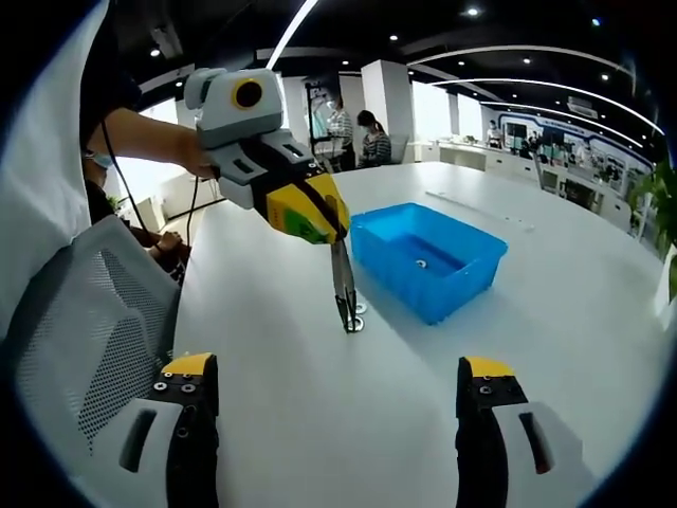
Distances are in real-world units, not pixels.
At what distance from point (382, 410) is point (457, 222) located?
0.23 metres

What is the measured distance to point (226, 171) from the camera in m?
0.14

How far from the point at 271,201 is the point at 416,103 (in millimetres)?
5419

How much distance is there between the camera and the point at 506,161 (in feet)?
5.96

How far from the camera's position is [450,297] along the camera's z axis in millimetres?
169

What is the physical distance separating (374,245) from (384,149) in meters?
2.24

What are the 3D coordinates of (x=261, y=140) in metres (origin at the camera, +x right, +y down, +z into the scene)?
(-0.068, -0.103, 0.167)

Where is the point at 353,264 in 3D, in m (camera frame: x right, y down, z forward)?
(0.018, 0.007, 0.285)

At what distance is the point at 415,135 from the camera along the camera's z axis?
399.9 cm

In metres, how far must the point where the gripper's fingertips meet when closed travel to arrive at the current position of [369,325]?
0.07

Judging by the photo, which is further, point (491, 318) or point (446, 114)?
point (446, 114)

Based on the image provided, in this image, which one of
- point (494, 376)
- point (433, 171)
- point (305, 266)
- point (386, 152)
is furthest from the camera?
point (386, 152)

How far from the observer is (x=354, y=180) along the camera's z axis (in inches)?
28.29

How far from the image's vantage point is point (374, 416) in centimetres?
12.1

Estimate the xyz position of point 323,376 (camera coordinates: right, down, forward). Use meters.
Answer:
(-0.013, 0.089, 0.154)

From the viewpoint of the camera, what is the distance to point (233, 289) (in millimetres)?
259

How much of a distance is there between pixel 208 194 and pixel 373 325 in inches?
172.48

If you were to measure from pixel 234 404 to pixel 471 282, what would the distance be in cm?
22.3

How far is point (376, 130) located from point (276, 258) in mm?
2257

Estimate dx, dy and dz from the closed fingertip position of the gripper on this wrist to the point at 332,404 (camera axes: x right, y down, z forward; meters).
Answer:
(-0.009, 0.040, 0.007)

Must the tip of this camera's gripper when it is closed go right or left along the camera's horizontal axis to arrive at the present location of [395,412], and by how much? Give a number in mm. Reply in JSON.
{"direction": "right", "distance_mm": 33}

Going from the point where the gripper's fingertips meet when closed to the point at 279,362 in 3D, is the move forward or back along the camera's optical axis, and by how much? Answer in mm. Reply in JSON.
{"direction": "forward", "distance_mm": 41}

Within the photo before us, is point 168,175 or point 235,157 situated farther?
point 168,175

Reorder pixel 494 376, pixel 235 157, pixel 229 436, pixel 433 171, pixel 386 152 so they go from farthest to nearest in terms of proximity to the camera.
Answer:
pixel 386 152, pixel 433 171, pixel 235 157, pixel 229 436, pixel 494 376

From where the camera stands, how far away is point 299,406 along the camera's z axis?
131mm

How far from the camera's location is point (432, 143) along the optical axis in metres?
2.87

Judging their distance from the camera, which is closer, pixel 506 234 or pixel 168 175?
pixel 506 234
